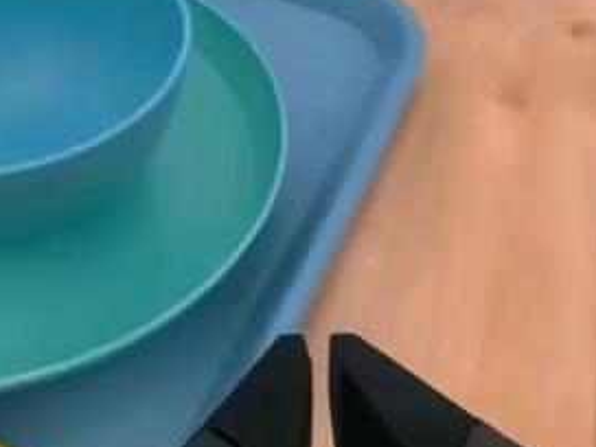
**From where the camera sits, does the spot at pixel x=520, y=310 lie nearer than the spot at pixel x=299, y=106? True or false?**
True

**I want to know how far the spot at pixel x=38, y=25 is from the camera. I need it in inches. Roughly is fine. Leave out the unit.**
13

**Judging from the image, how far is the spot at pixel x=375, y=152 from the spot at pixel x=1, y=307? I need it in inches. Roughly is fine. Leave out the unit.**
7

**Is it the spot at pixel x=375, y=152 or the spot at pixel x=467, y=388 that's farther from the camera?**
spot at pixel x=375, y=152

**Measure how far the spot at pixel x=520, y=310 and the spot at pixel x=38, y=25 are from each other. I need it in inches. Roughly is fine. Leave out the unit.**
10

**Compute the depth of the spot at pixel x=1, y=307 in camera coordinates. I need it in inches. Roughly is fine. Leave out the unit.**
11

